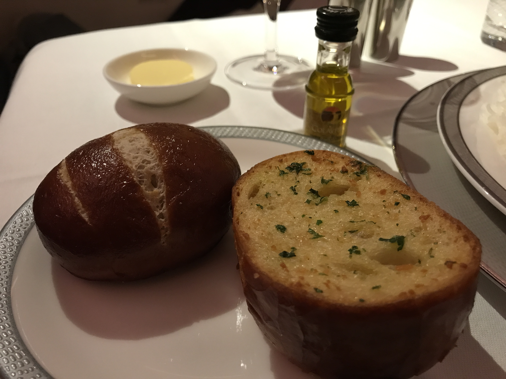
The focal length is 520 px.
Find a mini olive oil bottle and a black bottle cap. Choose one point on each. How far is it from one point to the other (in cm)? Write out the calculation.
Mini olive oil bottle: at (331, 75), depth ≈ 30.8 cm
Black bottle cap: at (336, 23), depth ≈ 27.9 cm
Difference in the image plane ≈ 2.2 cm
Depth difference = 30.8 - 27.9 = 2.9 cm
Distance = √(difference in the image plane² + depth difference²) = √(2.2² + 2.9²) = 3.6 cm
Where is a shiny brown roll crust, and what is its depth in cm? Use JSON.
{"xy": [123, 209], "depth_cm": 23.2}
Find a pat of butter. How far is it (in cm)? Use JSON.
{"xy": [161, 73], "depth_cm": 38.0}
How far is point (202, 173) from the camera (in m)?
0.247
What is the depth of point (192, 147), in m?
0.253
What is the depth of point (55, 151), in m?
0.332
